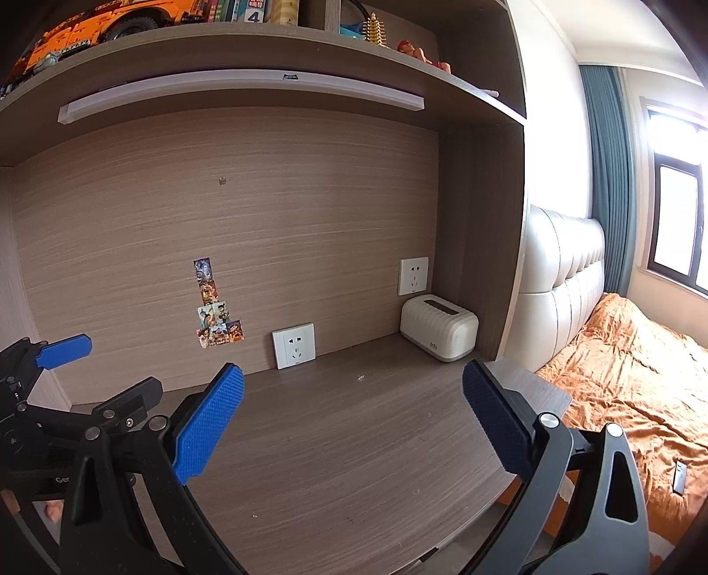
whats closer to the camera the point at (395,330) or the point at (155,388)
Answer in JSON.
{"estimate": "point at (155,388)"}

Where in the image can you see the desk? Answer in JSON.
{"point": [336, 450]}

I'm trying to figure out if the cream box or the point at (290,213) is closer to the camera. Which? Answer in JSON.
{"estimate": "point at (290,213)"}

